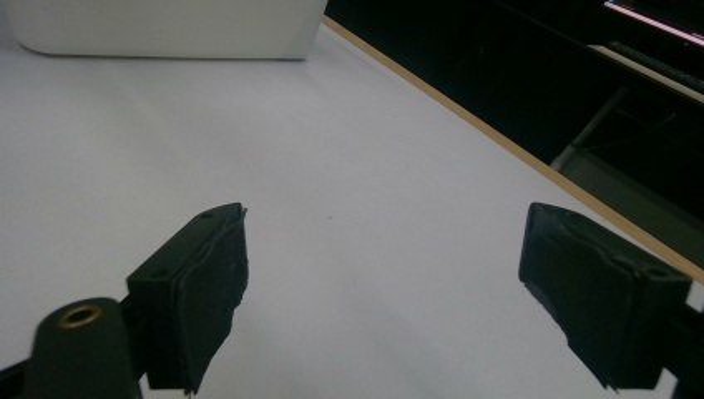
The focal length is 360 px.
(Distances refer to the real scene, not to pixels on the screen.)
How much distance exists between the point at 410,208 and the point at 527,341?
117mm

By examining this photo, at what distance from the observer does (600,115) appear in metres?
1.403

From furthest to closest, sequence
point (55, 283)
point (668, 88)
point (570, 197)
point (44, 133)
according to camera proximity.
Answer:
point (668, 88) → point (570, 197) → point (44, 133) → point (55, 283)

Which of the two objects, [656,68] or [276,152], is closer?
[276,152]

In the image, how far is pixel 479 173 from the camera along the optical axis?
36.3cm

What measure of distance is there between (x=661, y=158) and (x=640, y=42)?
480 mm

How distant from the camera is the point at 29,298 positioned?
0.144 meters

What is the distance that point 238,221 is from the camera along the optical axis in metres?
0.090

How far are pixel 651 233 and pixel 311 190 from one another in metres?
1.717

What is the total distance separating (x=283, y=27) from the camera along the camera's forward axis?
0.369 meters

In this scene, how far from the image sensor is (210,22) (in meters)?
0.318

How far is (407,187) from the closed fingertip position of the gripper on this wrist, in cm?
19.1

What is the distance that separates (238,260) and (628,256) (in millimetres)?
84

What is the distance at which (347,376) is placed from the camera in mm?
165

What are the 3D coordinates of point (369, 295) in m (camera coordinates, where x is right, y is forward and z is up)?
(0.010, 0.204, -0.054)

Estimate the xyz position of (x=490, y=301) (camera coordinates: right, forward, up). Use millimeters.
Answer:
(90, 232, -66)

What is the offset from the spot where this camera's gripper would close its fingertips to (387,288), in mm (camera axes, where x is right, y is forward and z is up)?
(13, 99, -46)

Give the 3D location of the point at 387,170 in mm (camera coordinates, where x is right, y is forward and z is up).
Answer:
(31, 308, 24)

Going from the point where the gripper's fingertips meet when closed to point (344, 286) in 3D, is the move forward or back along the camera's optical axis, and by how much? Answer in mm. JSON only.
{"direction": "forward", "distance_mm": 89}

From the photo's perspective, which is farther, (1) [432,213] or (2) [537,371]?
(1) [432,213]

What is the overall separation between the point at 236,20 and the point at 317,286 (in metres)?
0.267

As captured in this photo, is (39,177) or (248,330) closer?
(248,330)

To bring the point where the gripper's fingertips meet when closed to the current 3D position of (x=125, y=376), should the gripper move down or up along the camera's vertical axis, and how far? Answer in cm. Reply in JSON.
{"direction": "down", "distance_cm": 1.7}

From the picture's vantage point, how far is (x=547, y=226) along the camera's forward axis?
0.085 m

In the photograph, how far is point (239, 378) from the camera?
149mm

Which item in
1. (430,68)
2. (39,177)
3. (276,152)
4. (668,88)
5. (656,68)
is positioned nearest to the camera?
(39,177)

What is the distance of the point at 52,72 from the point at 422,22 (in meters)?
1.460
